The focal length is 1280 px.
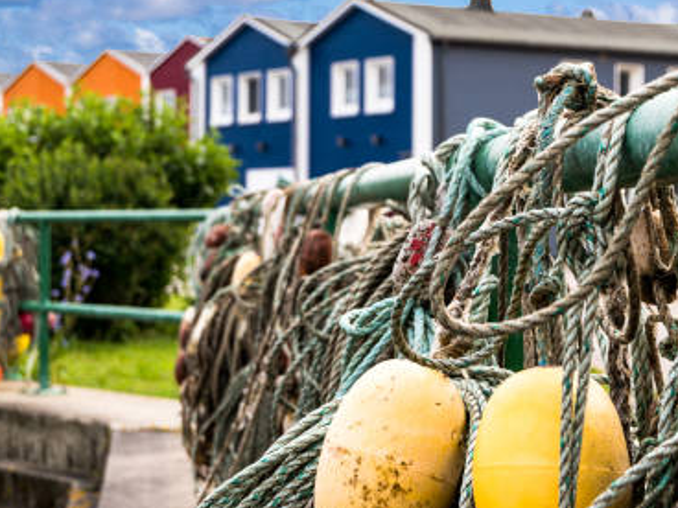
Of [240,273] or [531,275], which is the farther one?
[240,273]

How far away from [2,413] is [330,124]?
79.8ft

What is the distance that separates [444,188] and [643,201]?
2.22ft

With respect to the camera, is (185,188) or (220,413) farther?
(185,188)

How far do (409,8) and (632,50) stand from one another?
17.4ft

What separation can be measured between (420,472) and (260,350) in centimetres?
142

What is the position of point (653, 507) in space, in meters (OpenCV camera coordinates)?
(0.27, 0.22, 1.10)

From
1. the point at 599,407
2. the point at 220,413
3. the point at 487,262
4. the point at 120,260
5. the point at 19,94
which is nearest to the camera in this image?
the point at 599,407

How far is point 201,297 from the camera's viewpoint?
3.38 metres

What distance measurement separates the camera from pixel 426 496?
1.28 metres

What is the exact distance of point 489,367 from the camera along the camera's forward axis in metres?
1.40

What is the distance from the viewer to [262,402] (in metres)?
2.55

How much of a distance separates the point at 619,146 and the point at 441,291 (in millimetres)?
220

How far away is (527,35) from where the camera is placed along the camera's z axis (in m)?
28.8

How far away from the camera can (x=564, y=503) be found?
1103mm

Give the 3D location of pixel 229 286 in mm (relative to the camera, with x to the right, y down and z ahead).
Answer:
(-268, 79, 3130)

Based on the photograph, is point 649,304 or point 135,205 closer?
point 649,304

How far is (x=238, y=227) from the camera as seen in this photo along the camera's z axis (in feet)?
11.2

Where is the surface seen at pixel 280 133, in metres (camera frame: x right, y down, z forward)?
(-1.43, -2.96, 31.36)

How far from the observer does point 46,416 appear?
5698mm

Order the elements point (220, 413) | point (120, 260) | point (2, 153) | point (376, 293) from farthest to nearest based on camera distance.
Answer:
point (2, 153), point (120, 260), point (220, 413), point (376, 293)

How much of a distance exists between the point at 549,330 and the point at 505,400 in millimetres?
253

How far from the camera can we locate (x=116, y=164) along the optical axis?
11765 mm
